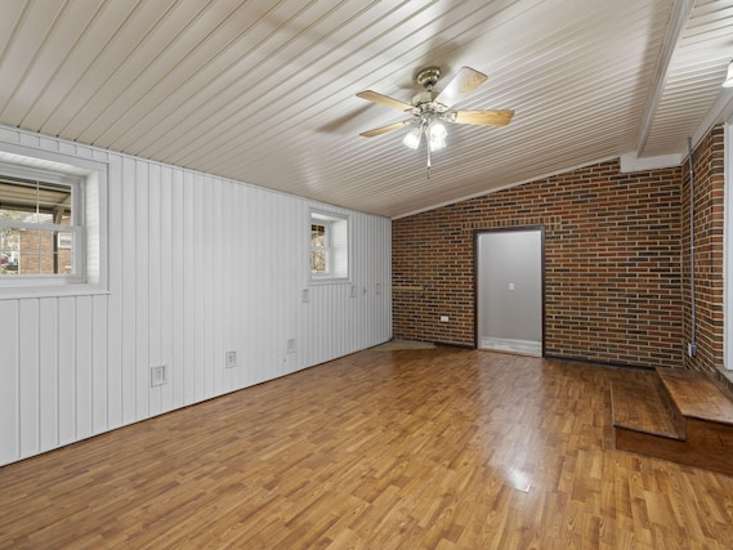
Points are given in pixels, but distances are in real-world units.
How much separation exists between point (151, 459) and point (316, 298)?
299 cm

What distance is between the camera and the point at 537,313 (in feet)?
22.5

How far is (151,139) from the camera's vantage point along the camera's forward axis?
3006 mm

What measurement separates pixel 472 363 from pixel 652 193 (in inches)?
127

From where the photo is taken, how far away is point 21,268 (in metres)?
2.87

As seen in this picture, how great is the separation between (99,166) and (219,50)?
1.82m

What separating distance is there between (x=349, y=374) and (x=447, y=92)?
3635mm

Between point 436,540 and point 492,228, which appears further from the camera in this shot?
point 492,228

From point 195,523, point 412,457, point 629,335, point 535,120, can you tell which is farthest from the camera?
point 629,335

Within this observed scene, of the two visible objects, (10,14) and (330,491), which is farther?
(330,491)

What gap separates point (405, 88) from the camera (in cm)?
260

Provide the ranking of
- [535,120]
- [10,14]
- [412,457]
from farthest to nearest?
[535,120] → [412,457] → [10,14]

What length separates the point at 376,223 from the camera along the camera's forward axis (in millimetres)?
6759

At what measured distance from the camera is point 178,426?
3.23 meters

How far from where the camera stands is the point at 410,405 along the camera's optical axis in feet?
12.4

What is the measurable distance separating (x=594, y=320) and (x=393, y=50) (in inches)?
191

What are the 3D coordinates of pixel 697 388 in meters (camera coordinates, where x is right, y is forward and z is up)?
(2.79, 3.26, -0.96)

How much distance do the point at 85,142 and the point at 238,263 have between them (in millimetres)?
1753

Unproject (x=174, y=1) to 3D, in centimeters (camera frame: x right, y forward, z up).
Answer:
(-83, 163, 118)

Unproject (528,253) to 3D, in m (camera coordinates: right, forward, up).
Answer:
(2.91, 6.89, 0.39)

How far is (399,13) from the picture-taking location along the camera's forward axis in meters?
1.86

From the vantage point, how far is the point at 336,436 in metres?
3.06

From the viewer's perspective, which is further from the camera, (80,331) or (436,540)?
(80,331)
